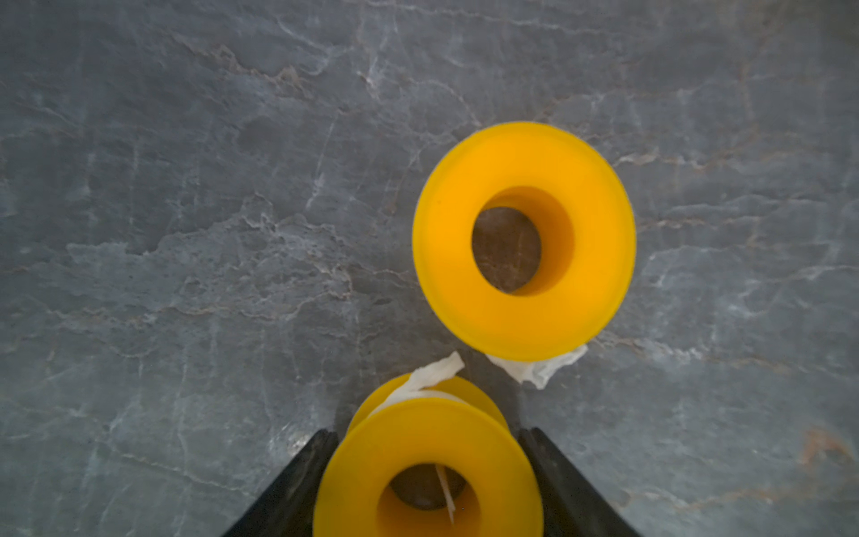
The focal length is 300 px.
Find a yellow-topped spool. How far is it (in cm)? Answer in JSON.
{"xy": [526, 166], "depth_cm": 7.9}
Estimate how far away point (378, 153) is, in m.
0.10
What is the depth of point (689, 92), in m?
0.10
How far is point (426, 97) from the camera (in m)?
0.10
